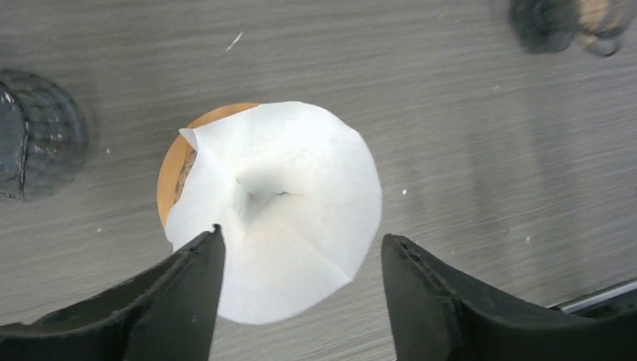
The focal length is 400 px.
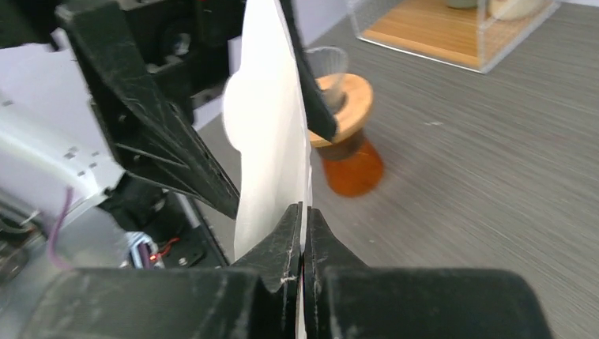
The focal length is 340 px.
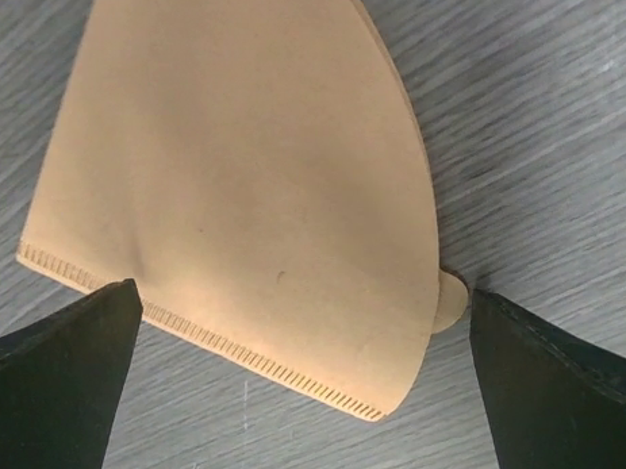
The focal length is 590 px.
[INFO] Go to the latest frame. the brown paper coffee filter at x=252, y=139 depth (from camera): 14 centimetres.
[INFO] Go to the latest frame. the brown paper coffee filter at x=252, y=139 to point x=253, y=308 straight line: 5 centimetres.
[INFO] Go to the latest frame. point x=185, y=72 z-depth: 13 centimetres.
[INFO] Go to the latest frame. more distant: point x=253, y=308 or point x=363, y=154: Point x=253, y=308.
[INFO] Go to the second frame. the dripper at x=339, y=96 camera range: 41 centimetres.
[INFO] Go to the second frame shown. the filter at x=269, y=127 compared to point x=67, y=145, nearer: The filter at x=269, y=127.
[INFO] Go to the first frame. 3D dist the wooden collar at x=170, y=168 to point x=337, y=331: 28 centimetres.
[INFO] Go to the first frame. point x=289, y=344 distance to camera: 42 centimetres.
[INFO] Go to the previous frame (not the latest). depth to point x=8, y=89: 64 centimetres.
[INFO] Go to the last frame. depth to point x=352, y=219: 15 centimetres.
